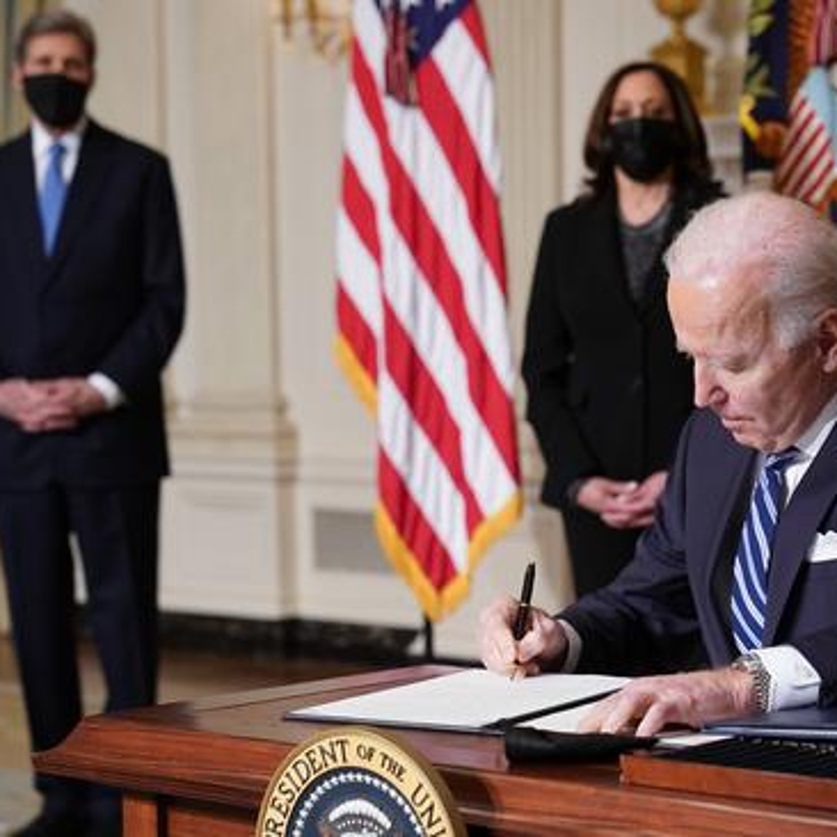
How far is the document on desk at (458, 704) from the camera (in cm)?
206.1
